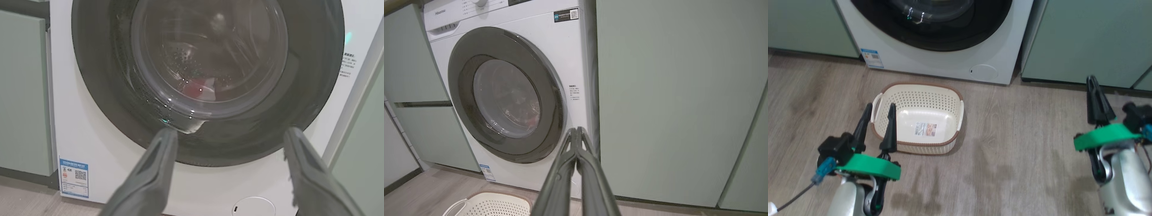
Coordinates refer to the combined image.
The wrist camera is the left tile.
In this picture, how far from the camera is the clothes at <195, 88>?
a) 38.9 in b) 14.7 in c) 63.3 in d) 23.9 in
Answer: d
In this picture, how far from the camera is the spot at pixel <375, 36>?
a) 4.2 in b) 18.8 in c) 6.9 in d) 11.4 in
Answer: b
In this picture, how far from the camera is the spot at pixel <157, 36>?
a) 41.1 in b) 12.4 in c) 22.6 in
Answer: c
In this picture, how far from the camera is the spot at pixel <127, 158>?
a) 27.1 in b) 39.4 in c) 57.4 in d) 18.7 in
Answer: a
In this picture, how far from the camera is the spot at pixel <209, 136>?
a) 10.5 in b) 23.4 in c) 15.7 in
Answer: b
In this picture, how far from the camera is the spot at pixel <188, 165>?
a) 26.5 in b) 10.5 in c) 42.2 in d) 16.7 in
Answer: a
